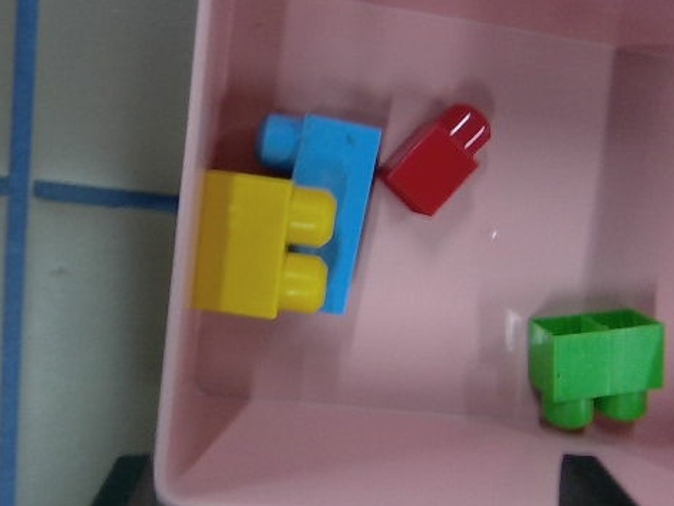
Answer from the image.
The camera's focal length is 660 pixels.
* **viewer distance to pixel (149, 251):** 35.1cm
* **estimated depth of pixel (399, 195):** 35.4cm
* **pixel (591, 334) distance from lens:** 36.4cm
